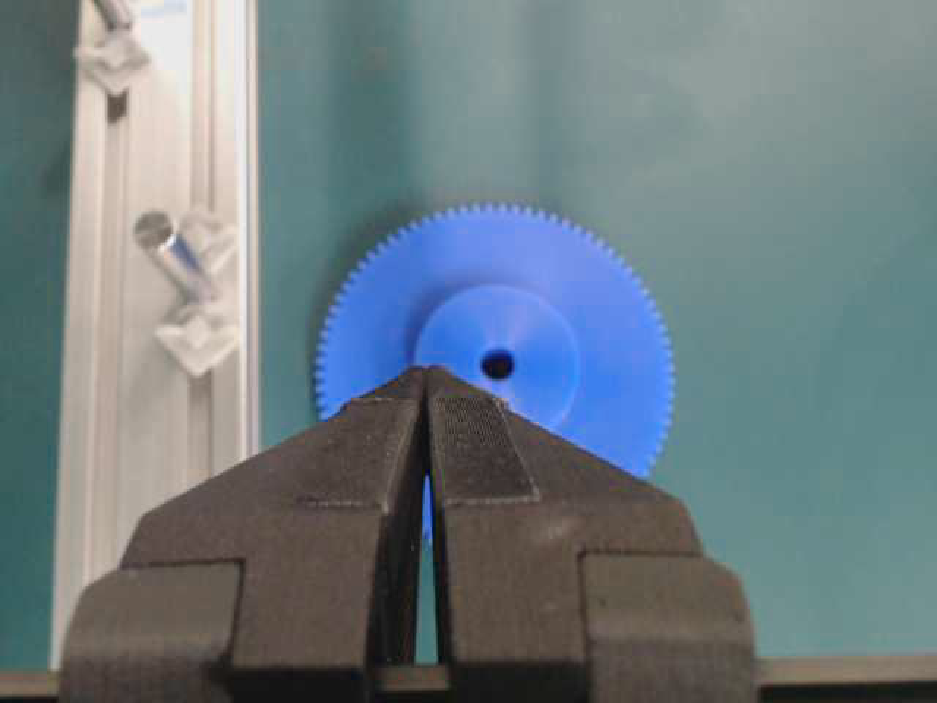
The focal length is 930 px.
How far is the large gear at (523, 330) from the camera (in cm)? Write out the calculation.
True span ≈ 12.2 cm
Opposite edges: (335, 296), (670, 358)
Span in pixels = √((670 − 335)² + (358 − 296)²) = 341 px
Depth = focal length × true span / span in pixels = 930 × 12.2 / 341 = 33.3 cm
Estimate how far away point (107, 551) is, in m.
0.30
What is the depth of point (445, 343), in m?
0.32
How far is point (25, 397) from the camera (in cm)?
33.4
